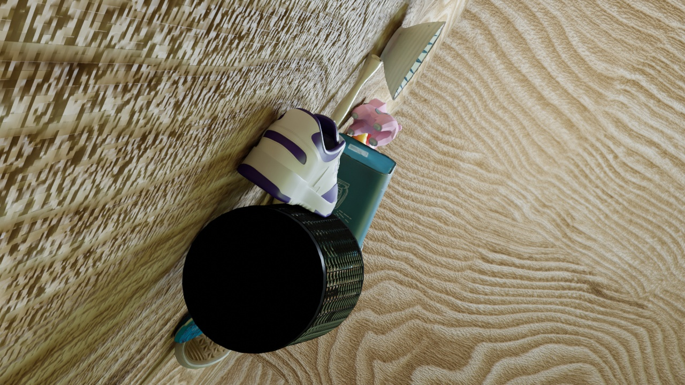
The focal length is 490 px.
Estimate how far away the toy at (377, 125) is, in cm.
112.5
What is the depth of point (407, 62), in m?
0.926
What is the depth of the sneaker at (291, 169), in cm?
62.2
